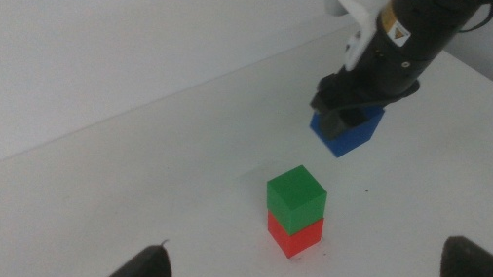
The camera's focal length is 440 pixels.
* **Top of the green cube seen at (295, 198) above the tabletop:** 4.0 inches
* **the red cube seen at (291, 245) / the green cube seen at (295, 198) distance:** 3.0 inches
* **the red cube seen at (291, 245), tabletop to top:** 1.7 inches
